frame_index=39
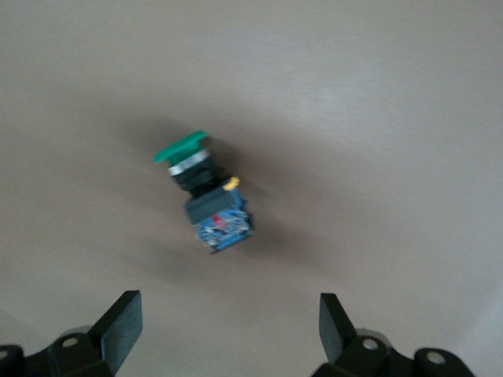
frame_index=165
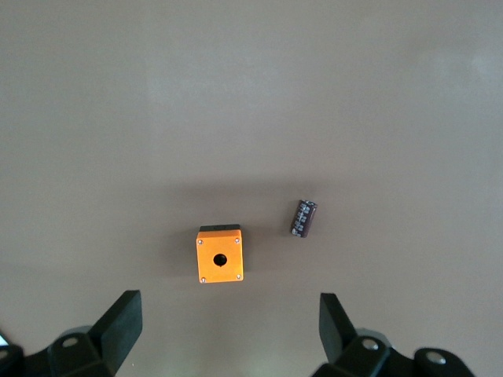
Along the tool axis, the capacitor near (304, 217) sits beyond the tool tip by 35.5 cm.
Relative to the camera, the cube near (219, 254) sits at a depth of 49.7 cm.
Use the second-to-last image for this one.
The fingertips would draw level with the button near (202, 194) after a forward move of 4.3 cm.
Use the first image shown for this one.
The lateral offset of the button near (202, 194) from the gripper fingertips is 2.2 cm to the left.
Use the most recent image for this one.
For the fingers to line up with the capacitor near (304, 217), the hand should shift 10.1 cm to the right.
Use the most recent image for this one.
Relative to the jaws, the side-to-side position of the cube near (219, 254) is 4.3 cm to the left.
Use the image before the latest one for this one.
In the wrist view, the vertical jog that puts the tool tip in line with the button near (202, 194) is 5.2 cm up.
